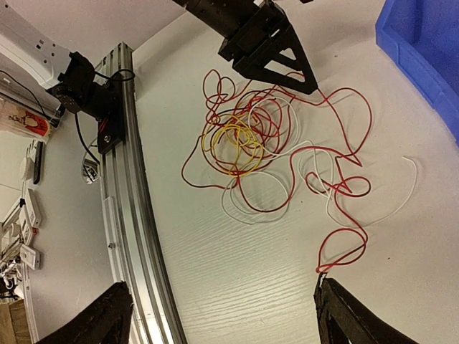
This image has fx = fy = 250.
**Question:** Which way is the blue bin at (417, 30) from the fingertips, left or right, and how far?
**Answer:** right by 24.6cm

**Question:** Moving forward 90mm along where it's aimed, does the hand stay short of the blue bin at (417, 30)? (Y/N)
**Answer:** Y

